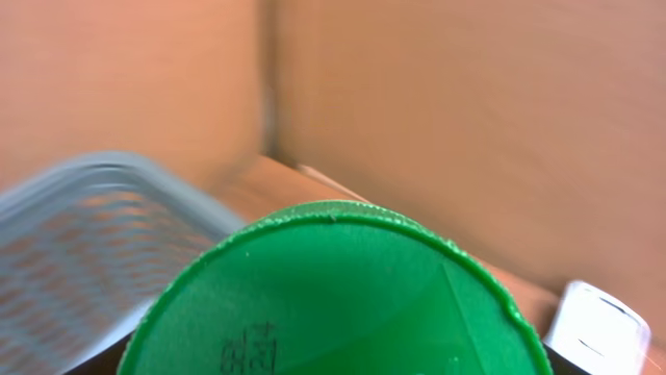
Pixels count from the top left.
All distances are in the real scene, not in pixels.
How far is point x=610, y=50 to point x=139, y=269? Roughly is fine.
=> around 25 inches
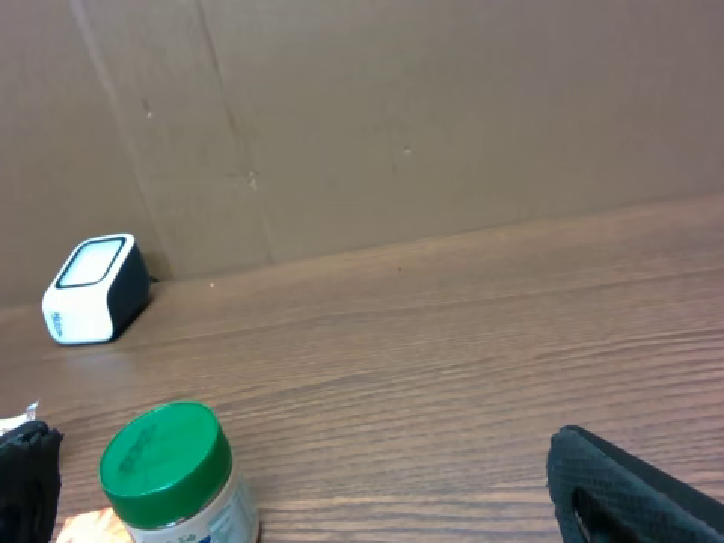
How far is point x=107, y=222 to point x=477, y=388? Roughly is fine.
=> around 21 inches
